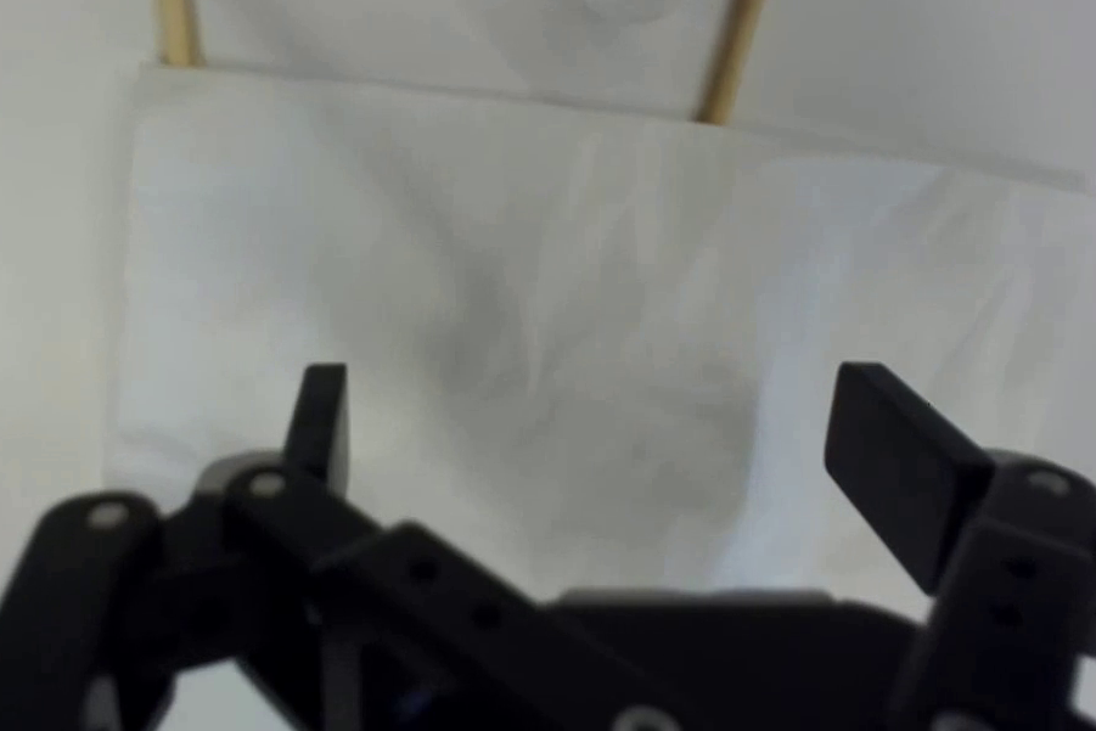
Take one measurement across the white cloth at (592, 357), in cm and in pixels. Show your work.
Real size ≈ 21.3 cm
Opposite edges: (126, 301), (1042, 411)
Size in the image = sqrt((1042 - 126)^2 + (411 - 301)^2) = 923 px
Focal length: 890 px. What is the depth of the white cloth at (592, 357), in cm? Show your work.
Depth = focal length * real size / size in the image = 890 * 21.3 / 923 = 20.5 cm
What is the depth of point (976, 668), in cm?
7.5
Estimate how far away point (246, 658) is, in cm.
11.6
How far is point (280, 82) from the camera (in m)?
0.179
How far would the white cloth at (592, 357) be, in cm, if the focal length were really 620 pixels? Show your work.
Depth = focal length * real size / size in the image = 620 * 21.3 / 923 = 14.3 cm
